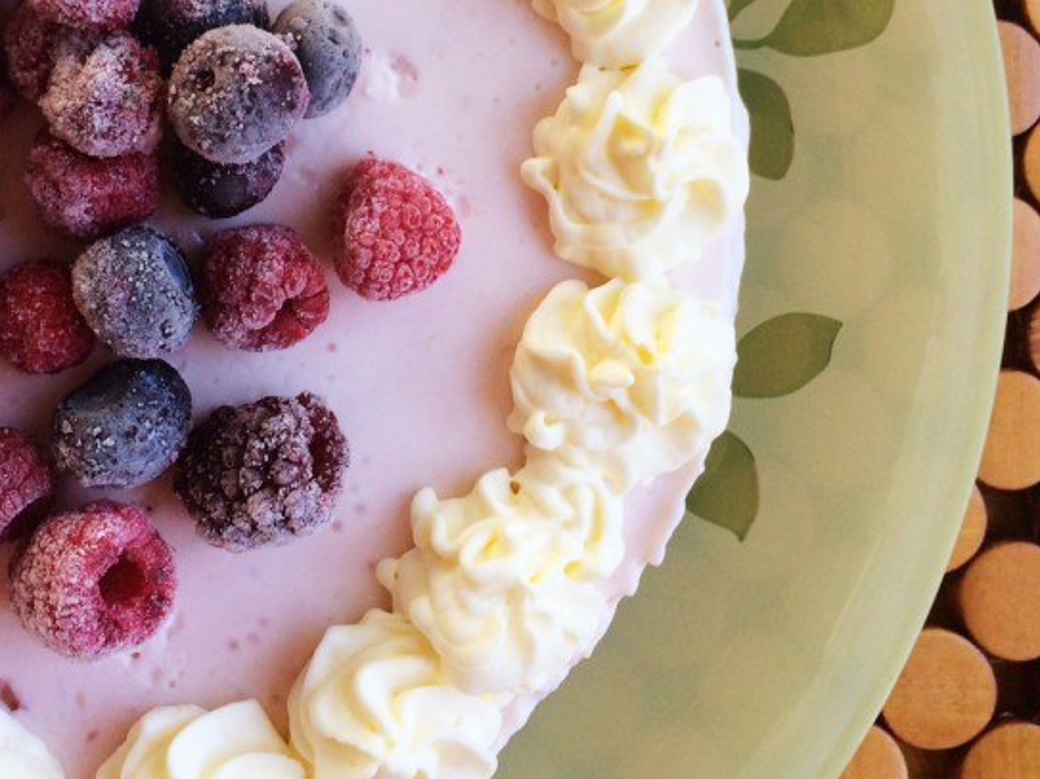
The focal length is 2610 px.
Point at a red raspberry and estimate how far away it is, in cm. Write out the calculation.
Location: (92, 580)
Edges: (16, 613), (169, 550)
Size in the image = √((169 - 16)² + (613 - 550)²) = 165 px
Real size ≈ 2.1 cm
Depth = focal length · real size / size in the image = 2610 · 2.1 / 165 = 33.2 cm
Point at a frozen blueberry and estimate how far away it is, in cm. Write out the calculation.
Location: (123, 425)
Edges: (58, 467), (182, 381)
Size in the image = √((182 - 58)² + (467 - 381)²) = 151 px
Real size ≈ 1.9 cm
Depth = focal length · real size / size in the image = 2610 · 1.9 / 151 = 32.8 cm
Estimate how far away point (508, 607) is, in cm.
34.0
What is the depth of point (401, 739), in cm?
33.8
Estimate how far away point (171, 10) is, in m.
0.323
